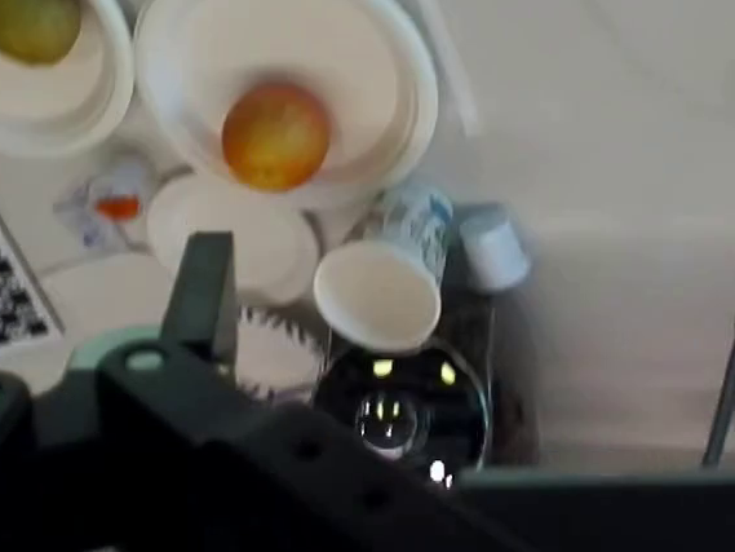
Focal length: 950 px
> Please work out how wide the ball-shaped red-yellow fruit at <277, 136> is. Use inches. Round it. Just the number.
3
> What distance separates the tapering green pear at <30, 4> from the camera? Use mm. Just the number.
678
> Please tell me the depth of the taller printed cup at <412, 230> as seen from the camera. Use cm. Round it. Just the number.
65
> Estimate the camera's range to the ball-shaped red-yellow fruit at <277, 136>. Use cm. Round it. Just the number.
66
